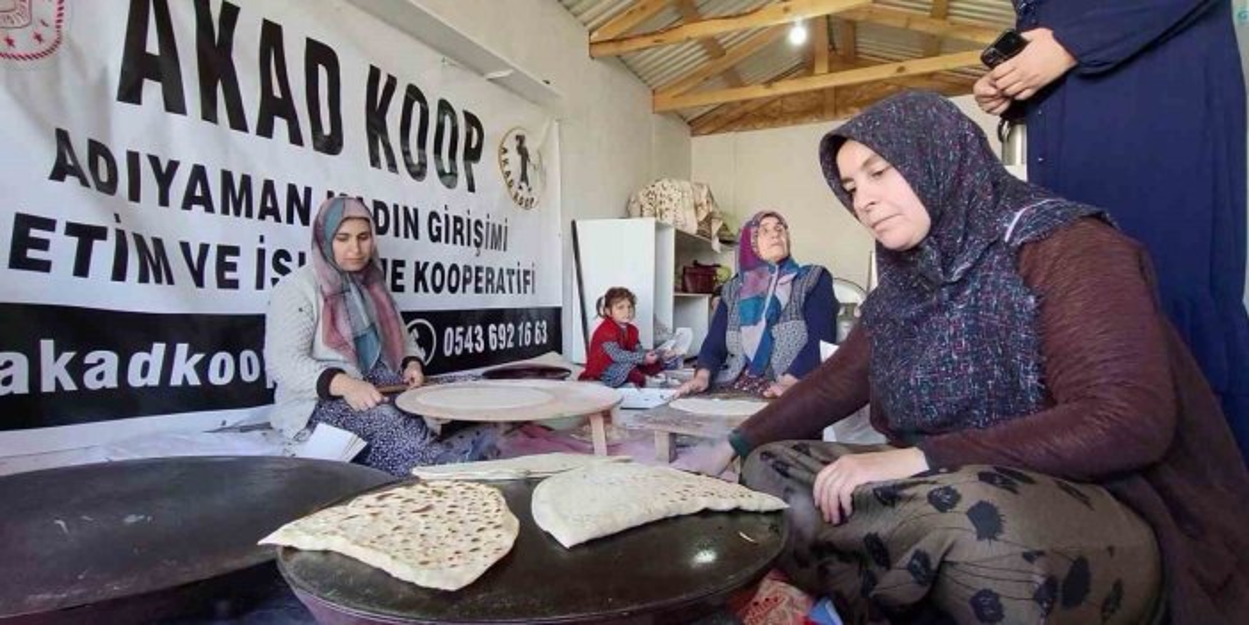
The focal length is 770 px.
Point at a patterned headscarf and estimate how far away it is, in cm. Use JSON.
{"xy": [952, 273], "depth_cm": 136.0}
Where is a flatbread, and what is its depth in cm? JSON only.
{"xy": [413, 531], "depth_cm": 107.1}
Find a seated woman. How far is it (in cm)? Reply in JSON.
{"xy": [351, 349], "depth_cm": 244.2}
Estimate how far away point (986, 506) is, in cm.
116.6
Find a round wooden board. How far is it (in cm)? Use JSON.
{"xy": [509, 399], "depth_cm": 220.2}
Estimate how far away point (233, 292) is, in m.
2.412
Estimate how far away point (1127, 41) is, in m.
1.479
